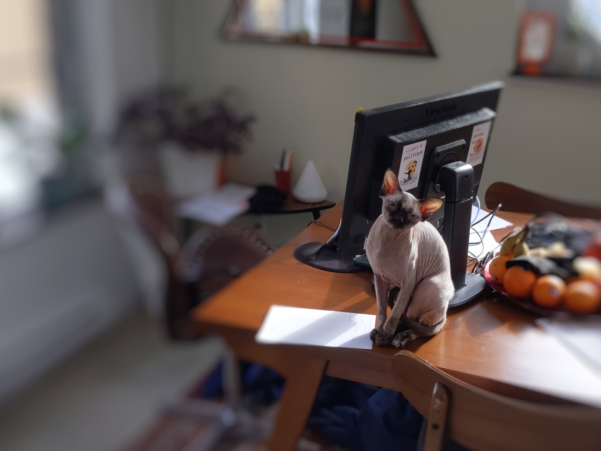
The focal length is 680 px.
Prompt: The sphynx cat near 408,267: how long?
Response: about 0.3 m

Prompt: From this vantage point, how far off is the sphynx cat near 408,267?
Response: about 1.3 m

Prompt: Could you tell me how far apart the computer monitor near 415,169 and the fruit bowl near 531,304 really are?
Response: about 0.4 m

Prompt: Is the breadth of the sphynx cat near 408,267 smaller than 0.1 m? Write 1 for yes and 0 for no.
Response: 0

